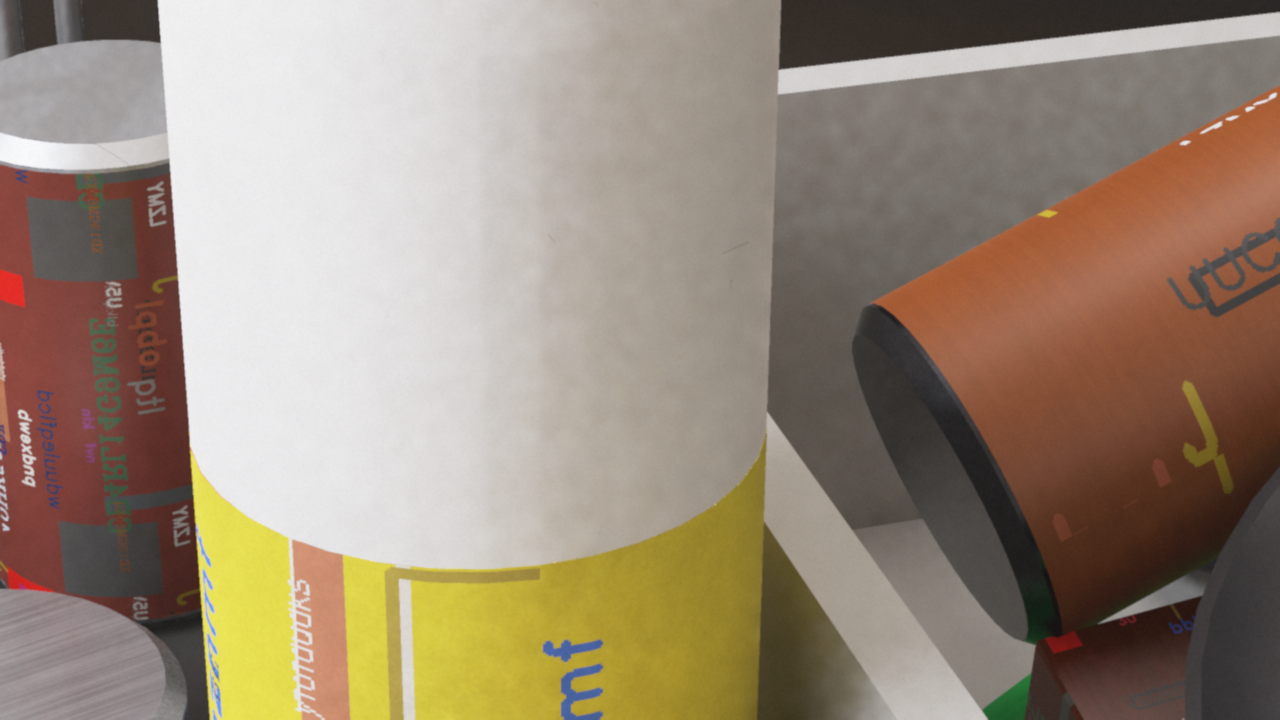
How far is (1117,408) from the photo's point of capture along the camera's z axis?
52.5 cm

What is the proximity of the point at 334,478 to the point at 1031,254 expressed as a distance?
0.181m

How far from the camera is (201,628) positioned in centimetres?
67.5

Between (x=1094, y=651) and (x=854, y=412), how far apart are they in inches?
6.36

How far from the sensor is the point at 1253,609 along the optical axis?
1.676 ft

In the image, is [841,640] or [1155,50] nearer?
[841,640]

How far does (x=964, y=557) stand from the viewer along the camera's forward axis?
569 mm

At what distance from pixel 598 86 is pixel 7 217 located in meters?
0.277

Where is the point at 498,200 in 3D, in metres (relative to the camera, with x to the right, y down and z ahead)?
(-0.019, -0.021, 0.384)

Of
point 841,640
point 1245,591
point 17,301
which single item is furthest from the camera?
point 17,301

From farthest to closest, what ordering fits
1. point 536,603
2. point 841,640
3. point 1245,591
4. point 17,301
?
point 17,301
point 1245,591
point 841,640
point 536,603

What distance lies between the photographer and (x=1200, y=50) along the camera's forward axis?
677mm

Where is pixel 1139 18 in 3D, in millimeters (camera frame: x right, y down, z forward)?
(166, -113, 974)

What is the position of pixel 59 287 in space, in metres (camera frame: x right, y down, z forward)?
(-0.124, -0.016, 0.628)

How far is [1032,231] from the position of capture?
550 millimetres

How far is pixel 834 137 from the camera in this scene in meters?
0.658

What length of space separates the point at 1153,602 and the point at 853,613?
0.235 metres

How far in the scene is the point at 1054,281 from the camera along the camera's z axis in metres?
0.535

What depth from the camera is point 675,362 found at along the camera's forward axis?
40.7 centimetres

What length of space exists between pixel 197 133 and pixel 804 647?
141mm

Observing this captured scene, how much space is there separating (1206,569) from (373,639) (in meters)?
0.299

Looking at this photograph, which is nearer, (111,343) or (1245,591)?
(1245,591)
